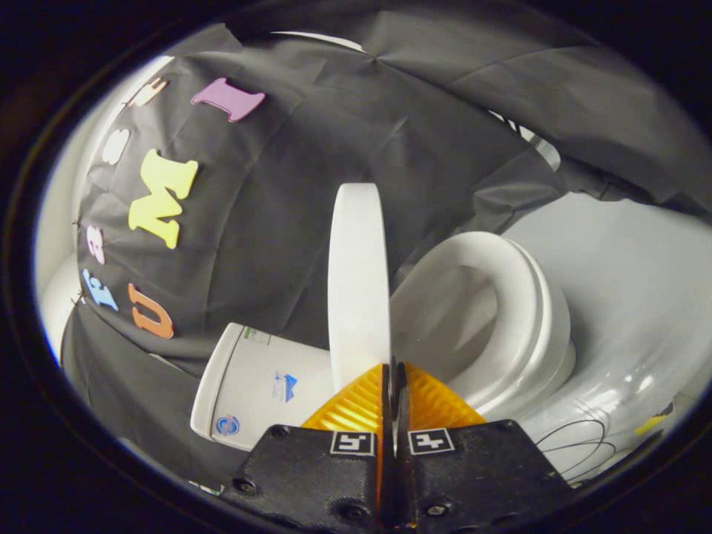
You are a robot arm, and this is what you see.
Q: Point to the tank.
A: x=259, y=386
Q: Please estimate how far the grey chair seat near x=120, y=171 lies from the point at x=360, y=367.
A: This photo doesn't show any grey chair seat.
Q: Is the point at x=350, y=428 further away from the camera than the seat near x=504, y=311?
A: nope
